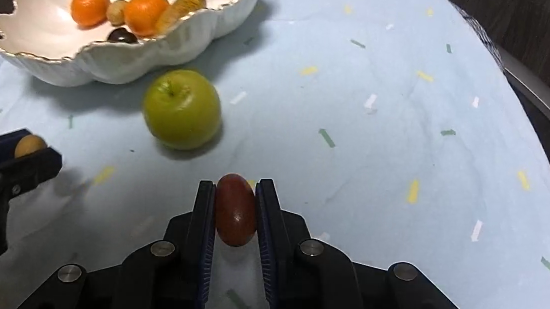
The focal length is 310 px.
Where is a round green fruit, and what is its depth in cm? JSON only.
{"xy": [181, 103], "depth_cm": 17.1}
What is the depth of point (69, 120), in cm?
22.3
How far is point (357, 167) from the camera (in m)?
0.171
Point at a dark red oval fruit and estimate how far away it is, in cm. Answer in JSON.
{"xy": [234, 193], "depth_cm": 11.2}
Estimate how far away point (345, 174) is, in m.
0.170
